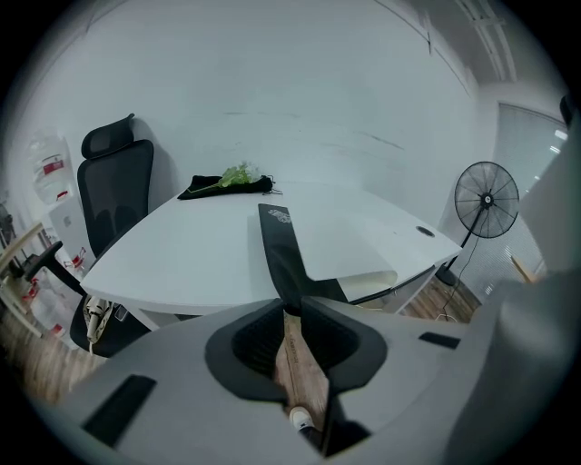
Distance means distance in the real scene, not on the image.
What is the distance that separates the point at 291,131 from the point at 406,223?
0.577 meters

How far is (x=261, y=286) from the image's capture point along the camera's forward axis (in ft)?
0.486

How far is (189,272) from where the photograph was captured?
0.150 m

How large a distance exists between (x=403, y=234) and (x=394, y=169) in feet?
2.263

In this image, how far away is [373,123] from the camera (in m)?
0.546

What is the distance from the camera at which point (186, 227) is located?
0.784 ft

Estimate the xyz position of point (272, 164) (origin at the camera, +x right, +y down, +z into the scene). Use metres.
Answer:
(-0.084, -0.308, 0.589)

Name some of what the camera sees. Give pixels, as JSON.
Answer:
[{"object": "black cover", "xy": [278, 244]}, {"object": "fan", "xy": [487, 201]}, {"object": "white page", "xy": [354, 238]}, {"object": "black office chair", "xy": [114, 183]}]

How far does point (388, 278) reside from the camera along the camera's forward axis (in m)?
0.166

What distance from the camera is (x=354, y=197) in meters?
0.530

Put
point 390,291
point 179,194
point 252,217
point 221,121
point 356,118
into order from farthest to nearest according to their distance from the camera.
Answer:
point 356,118 > point 221,121 > point 179,194 > point 252,217 > point 390,291

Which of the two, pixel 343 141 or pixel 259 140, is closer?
pixel 259 140

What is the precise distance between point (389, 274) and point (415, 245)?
167 mm

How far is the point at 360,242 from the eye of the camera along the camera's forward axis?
0.771 ft

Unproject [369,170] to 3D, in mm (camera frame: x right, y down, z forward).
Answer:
(452, -355, 686)

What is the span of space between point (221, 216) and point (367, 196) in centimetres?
60.4

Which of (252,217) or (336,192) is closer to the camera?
(252,217)

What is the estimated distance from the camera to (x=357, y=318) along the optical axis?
0.218ft
